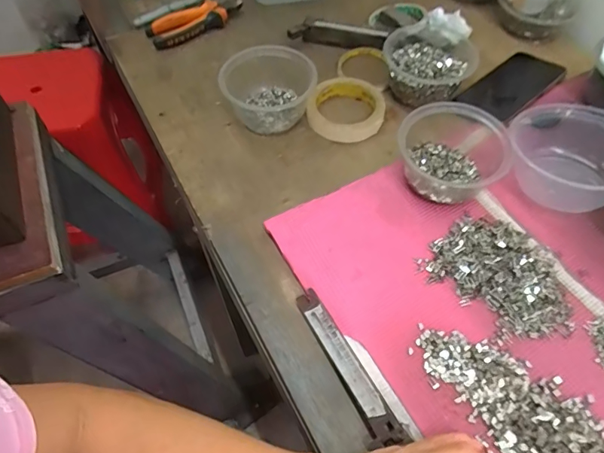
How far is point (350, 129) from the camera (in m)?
0.57
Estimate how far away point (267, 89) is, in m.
0.54
